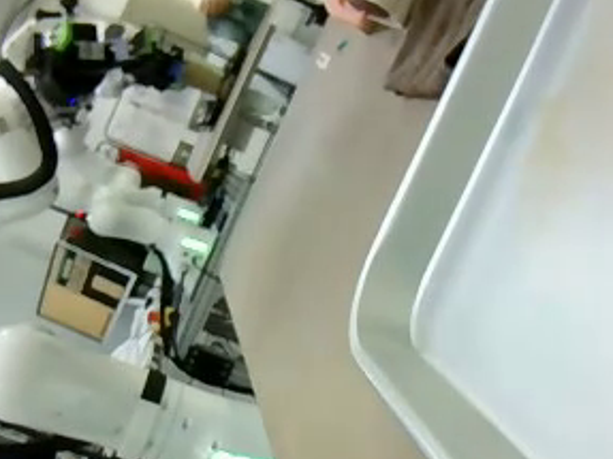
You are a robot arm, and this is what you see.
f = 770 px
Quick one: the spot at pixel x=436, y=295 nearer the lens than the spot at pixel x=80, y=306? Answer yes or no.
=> yes
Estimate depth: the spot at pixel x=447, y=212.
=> 0.368 metres, roughly.
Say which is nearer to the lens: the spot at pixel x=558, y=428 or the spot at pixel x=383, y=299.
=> I'd say the spot at pixel x=558, y=428.
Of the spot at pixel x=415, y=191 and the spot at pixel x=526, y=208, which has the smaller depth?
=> That's the spot at pixel x=526, y=208.
